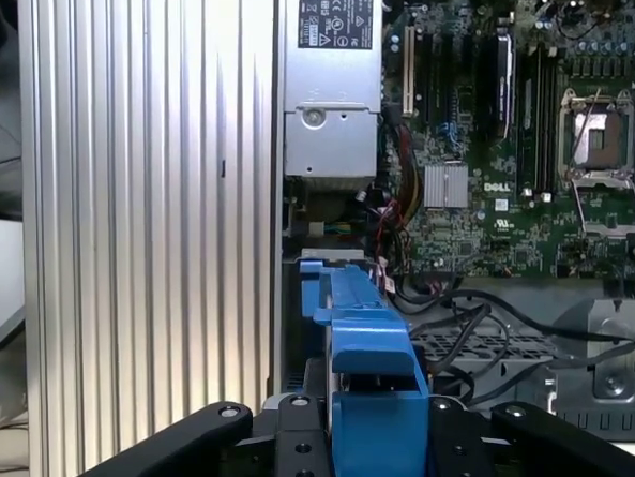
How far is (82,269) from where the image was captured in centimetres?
45.7

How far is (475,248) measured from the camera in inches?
17.15

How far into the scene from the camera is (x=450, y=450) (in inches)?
3.55

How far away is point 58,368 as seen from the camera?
458mm

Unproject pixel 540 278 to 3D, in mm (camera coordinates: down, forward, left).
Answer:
(41, 438, -233)

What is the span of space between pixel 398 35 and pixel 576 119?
0.655 feet

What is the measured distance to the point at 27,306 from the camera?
1.509 feet

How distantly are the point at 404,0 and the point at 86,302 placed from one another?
456 mm

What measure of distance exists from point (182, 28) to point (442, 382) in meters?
0.437

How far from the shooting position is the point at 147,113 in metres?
0.456

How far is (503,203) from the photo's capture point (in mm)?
433

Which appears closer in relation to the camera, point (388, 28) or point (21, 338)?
point (388, 28)

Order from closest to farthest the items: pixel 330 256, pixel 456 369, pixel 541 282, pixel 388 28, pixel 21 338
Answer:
pixel 330 256 < pixel 456 369 < pixel 388 28 < pixel 541 282 < pixel 21 338

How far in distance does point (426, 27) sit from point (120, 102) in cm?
32.7

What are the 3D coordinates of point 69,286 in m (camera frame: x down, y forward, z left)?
(0.052, 0.457, 0.270)

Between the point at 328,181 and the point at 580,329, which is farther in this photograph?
the point at 580,329

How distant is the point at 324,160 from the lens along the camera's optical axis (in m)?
0.290

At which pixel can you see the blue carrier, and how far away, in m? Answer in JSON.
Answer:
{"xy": [369, 391], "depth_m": 0.101}
